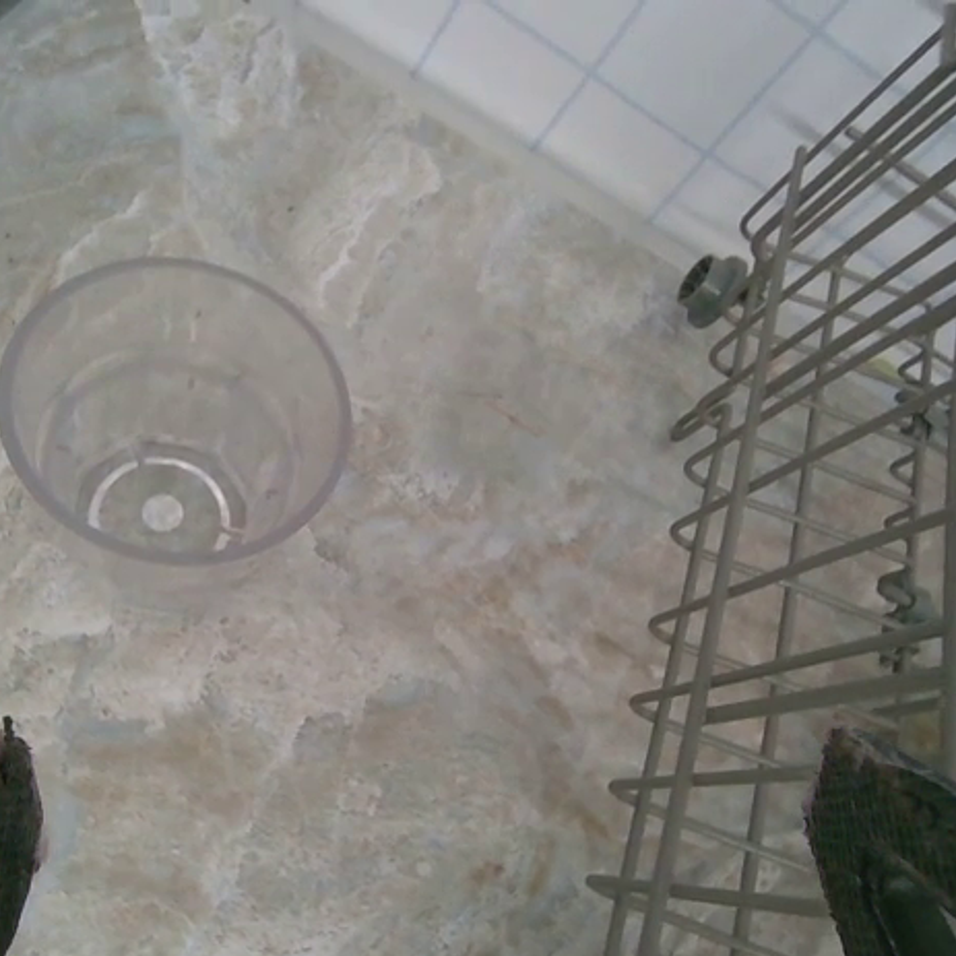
Prompt: How far must the fingertips go to be at the dish rack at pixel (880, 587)?
Response: About 32.0 centimetres.

